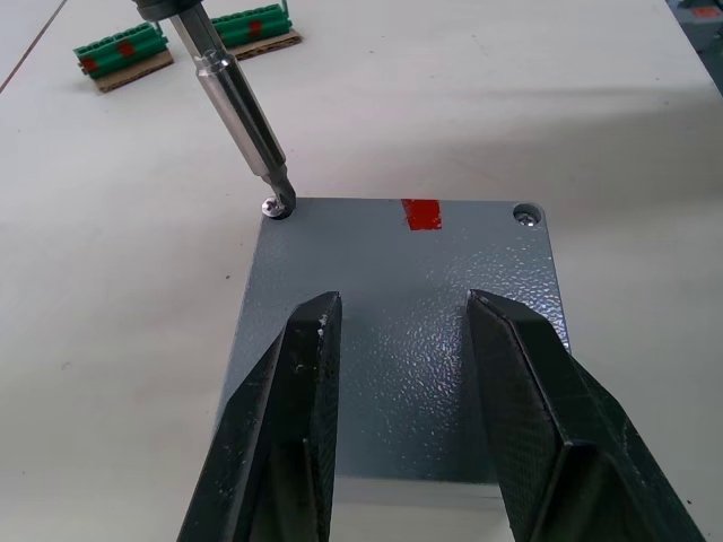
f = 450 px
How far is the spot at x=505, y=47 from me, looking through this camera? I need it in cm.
26.0cm

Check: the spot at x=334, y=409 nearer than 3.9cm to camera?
no

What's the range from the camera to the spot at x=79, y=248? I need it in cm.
18.7cm

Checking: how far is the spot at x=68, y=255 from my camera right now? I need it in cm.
18.6cm

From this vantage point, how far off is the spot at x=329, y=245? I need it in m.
0.117m

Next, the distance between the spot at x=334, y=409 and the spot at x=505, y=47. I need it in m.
0.253m

